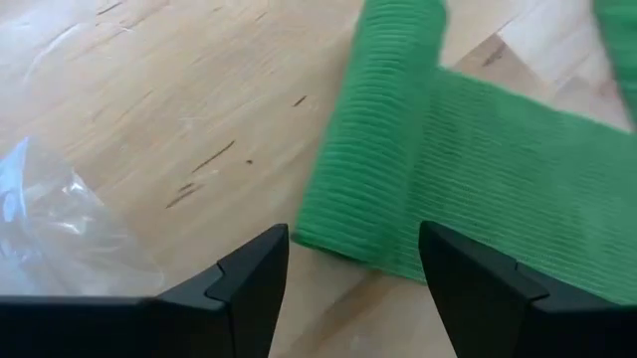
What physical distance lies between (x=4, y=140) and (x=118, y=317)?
0.149 m

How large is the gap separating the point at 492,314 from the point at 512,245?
99mm

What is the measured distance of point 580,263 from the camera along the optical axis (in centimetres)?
15.3

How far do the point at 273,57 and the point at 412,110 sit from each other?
73mm

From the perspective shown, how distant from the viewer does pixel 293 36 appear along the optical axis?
0.160 metres

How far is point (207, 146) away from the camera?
0.467ft

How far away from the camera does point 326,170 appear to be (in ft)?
0.403

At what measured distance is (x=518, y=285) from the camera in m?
0.062

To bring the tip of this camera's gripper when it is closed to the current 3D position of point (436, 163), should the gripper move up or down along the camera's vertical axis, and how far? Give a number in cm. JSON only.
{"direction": "up", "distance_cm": 2.8}

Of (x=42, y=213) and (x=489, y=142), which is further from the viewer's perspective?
(x=489, y=142)

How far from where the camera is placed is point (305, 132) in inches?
5.90

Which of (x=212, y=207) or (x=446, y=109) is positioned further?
(x=446, y=109)

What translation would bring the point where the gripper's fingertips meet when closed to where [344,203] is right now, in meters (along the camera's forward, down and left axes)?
(0.008, -0.011, 0.001)

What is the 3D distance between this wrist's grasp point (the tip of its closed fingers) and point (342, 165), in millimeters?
28

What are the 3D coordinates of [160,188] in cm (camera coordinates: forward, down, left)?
(13.6, 0.3, 6.8)

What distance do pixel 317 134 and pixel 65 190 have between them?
108 mm

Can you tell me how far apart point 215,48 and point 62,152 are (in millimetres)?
80

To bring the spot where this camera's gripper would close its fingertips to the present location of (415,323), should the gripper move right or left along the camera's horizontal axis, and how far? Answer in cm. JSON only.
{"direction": "right", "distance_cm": 3.1}

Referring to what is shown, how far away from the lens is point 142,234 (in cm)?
13.0

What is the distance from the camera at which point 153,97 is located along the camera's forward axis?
0.144 m

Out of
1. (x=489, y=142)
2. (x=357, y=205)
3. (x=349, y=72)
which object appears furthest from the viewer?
(x=489, y=142)

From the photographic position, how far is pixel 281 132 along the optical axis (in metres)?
0.148

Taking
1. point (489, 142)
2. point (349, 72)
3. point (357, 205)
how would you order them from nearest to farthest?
point (357, 205), point (349, 72), point (489, 142)

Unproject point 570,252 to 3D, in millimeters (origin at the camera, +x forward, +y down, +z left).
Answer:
(154, 34, -121)

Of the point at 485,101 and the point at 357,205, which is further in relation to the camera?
the point at 485,101

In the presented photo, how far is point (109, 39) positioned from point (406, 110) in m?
0.138

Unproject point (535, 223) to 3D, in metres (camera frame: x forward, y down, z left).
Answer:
(0.155, 0.020, -0.104)
